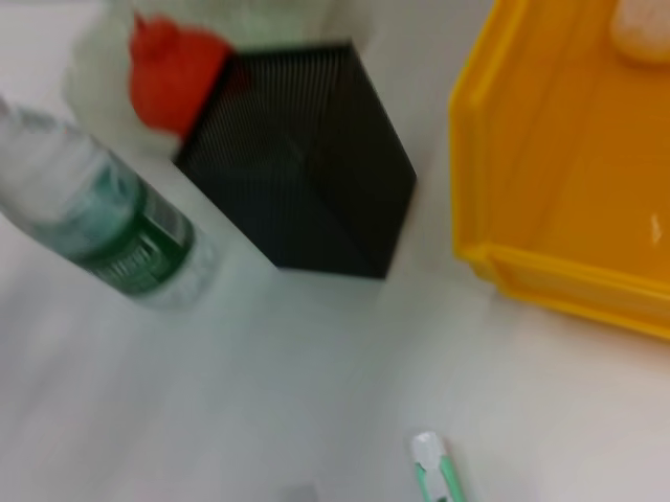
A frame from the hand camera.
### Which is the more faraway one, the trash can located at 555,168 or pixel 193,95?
Pixel 193,95.

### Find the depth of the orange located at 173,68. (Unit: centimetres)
42.3cm.

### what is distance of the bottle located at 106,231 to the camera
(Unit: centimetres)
32.1cm.

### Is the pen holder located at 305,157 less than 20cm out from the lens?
No.

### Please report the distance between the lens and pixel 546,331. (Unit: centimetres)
30.2cm.

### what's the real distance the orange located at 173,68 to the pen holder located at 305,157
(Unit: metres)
0.197m.

